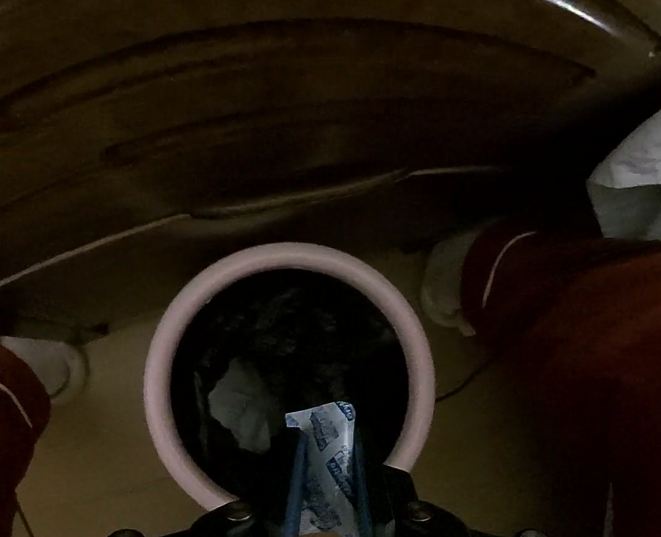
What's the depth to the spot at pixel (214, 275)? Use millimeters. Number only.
215
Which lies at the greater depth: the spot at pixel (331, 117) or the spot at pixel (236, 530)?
spot at pixel (331, 117)
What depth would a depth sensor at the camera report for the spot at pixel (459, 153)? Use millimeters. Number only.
195
